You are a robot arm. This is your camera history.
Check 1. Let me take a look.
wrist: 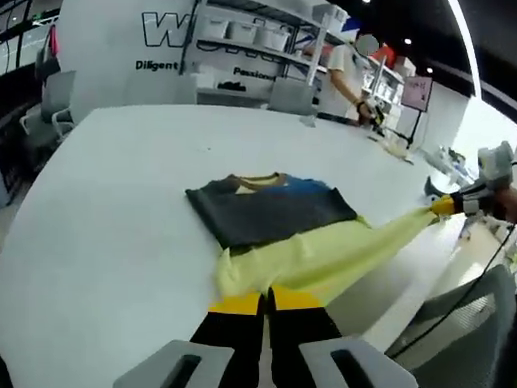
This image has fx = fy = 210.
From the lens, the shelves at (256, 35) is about 1866 millimetres away.
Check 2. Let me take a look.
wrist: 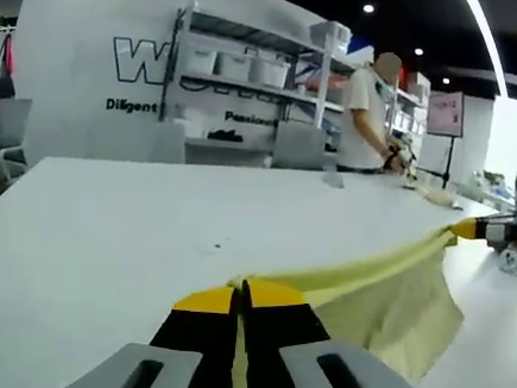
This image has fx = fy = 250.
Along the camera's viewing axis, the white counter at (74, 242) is 323 millimetres out.
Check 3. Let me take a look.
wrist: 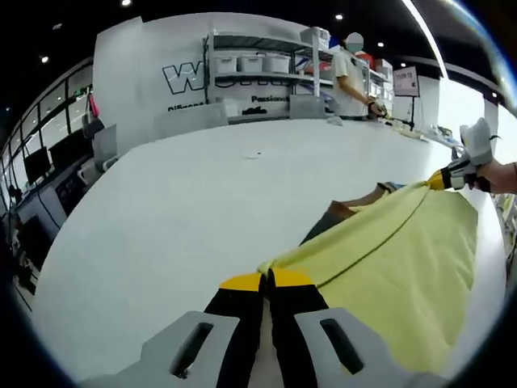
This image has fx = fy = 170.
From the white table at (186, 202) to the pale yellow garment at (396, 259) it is 263 millimetres.
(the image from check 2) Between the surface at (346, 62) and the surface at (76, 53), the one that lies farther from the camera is the surface at (346, 62).
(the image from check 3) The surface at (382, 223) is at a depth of 151 millimetres.
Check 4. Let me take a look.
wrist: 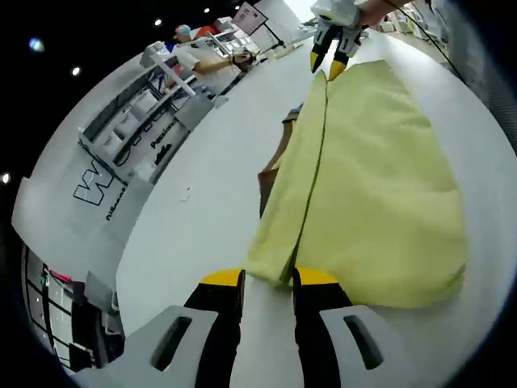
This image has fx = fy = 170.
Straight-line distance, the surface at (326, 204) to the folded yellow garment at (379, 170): 59 millimetres.
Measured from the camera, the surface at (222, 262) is 184 millimetres away.
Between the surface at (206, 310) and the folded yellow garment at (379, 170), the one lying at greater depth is the folded yellow garment at (379, 170).
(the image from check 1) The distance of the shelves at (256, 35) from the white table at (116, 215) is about 2388 millimetres.
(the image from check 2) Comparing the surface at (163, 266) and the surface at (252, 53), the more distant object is the surface at (252, 53).
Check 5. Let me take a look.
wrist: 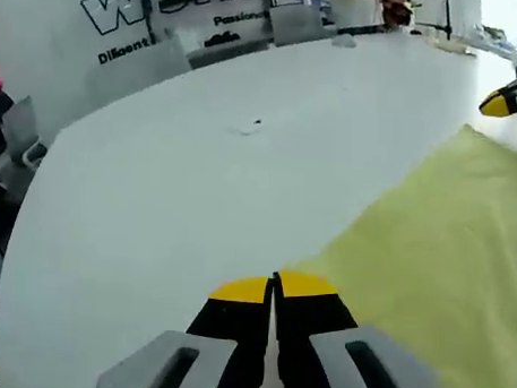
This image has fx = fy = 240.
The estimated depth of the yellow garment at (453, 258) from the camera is 137 millimetres.
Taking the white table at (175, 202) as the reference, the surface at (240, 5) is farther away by 1831 millimetres.
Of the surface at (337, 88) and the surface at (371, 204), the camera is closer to the surface at (371, 204).
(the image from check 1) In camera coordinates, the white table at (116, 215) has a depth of 293 millimetres.
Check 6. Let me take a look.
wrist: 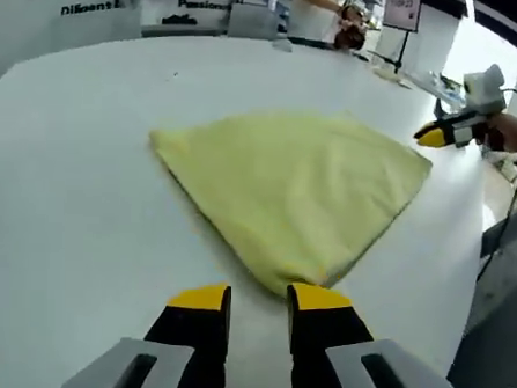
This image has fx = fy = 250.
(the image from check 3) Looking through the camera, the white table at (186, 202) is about 228 millimetres away.
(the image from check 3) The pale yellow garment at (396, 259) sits 113 millimetres from the camera.
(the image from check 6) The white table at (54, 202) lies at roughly 157 millimetres from the camera.
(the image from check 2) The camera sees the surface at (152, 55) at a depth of 2067 millimetres.
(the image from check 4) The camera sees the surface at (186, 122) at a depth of 1854 millimetres.
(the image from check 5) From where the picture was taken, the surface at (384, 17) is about 1139 millimetres away.
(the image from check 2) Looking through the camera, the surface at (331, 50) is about 2370 millimetres away.
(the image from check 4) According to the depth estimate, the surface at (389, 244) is 84 millimetres from the camera.
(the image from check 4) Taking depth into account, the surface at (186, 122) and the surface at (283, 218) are 2157 millimetres apart.
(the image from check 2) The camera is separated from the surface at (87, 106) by 1889 millimetres.
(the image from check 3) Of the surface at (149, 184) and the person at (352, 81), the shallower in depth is the surface at (149, 184).
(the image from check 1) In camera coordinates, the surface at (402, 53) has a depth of 3262 millimetres.
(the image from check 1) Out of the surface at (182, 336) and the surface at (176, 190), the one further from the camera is the surface at (176, 190).
